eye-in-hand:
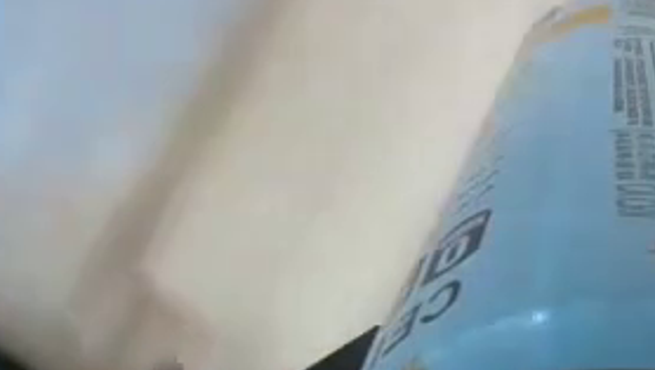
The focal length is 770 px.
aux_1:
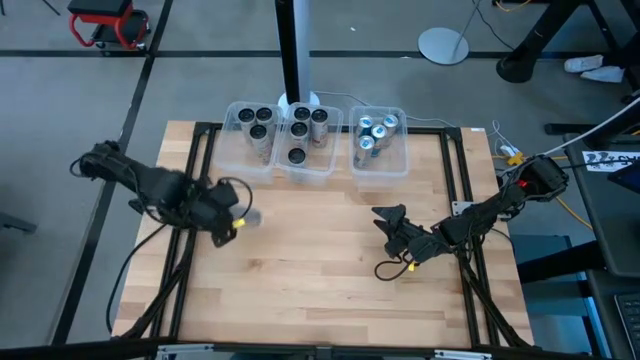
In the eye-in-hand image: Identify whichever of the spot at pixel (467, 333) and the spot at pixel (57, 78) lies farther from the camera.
spot at pixel (57, 78)
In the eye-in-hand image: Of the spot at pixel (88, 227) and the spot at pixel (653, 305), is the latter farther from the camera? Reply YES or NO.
NO
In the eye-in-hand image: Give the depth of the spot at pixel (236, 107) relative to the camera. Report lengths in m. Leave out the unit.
0.336
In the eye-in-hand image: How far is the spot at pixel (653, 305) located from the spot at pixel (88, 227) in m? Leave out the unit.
0.322
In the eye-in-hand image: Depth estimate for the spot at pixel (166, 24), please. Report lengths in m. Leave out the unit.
0.344
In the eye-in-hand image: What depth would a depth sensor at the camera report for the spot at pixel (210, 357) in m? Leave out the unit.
0.337
